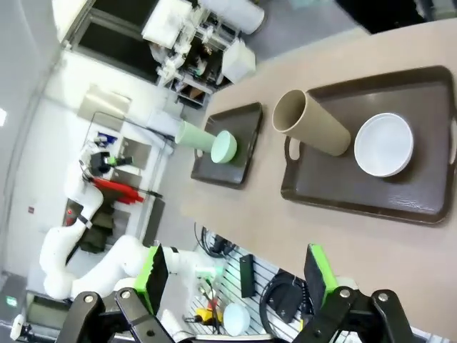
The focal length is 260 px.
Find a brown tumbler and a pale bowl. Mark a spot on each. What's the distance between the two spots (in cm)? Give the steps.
Brown tumbler: pixel (310, 125), depth ≈ 43.0 cm
Pale bowl: pixel (385, 145), depth ≈ 42.4 cm
Difference across the image ≈ 15.4 cm
Depth difference = 43.0 − 42.4 = 0.6 cm
Distance = √(difference across the image² + depth difference²) = √(15.4² + 0.6²) = 15.4 cm
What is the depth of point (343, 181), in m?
0.49
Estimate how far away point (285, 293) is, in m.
0.69
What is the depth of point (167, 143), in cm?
422.8
